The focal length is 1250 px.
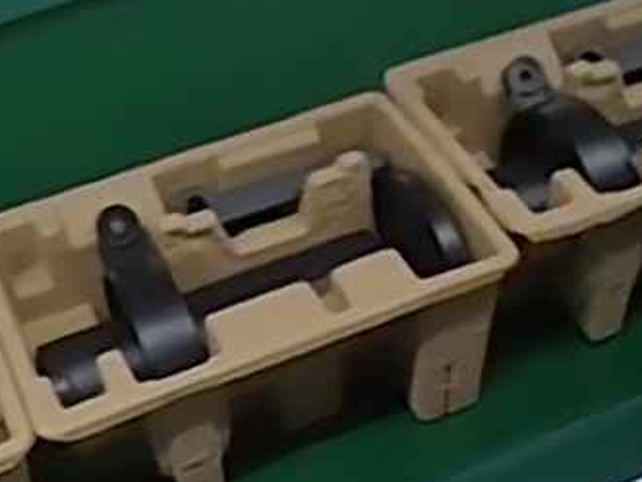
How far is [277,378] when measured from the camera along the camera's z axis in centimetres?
59.4

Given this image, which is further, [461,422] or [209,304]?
[461,422]

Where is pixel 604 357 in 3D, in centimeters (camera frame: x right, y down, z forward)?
(14.8, 6.1, 65.8)

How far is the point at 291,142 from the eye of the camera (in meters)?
0.635

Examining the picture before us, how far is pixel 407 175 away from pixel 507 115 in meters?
0.091

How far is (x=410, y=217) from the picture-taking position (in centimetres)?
59.2

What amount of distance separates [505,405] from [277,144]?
0.175 metres

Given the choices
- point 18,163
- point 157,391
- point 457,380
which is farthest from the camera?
point 18,163

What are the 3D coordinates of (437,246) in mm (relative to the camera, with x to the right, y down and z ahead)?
(54, 3, 583)

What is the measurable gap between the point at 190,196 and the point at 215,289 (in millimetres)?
71

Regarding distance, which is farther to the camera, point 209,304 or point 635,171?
point 635,171

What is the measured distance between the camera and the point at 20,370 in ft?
1.723

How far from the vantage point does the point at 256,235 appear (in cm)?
61.9

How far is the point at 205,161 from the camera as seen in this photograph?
0.626m

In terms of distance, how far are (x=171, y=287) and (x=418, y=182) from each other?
127 millimetres

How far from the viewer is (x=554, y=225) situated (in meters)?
0.574

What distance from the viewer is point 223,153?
2.067 feet

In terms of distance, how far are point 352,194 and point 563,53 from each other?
148 mm

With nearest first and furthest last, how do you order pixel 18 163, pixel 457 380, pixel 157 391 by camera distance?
pixel 157 391 < pixel 457 380 < pixel 18 163

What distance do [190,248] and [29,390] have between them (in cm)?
11.2

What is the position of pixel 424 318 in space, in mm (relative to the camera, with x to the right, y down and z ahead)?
(47, 35, 565)

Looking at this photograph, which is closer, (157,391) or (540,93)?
(157,391)

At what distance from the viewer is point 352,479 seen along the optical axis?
0.617 meters
